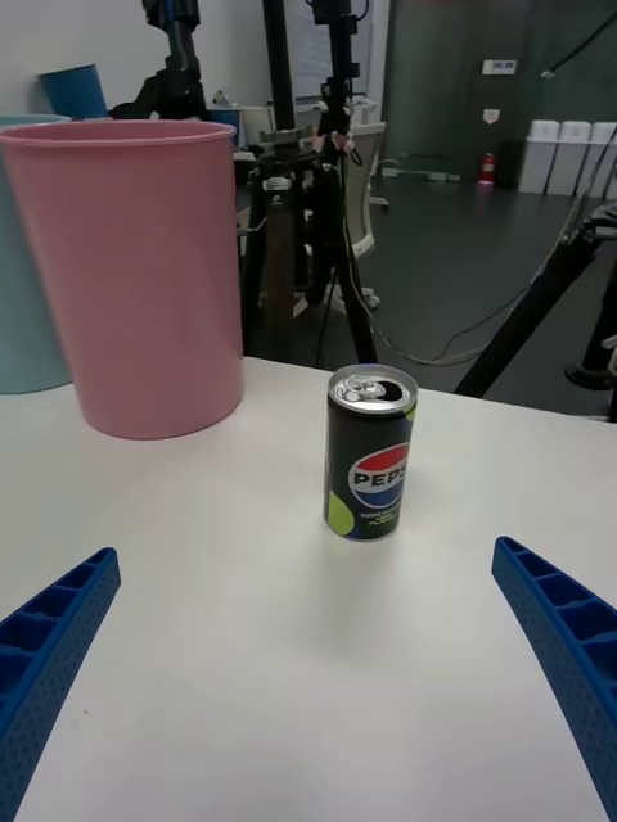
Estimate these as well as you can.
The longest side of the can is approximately 11 cm.
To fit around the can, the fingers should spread 5 cm.
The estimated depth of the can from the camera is 29 cm.
